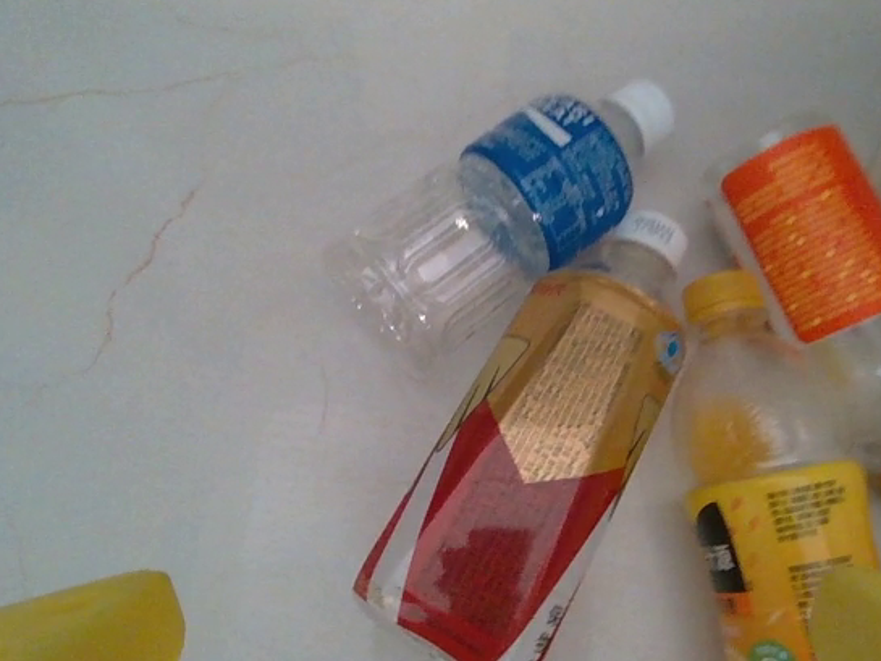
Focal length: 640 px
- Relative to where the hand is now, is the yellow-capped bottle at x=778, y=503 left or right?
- right
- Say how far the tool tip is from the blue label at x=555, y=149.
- 19.0 centimeters
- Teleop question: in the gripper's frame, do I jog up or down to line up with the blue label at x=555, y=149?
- up
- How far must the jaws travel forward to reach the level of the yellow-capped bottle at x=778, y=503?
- 10.0 centimeters
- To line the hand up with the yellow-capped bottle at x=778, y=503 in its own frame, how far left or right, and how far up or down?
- right by 9.4 centimeters, down by 5.9 centimeters
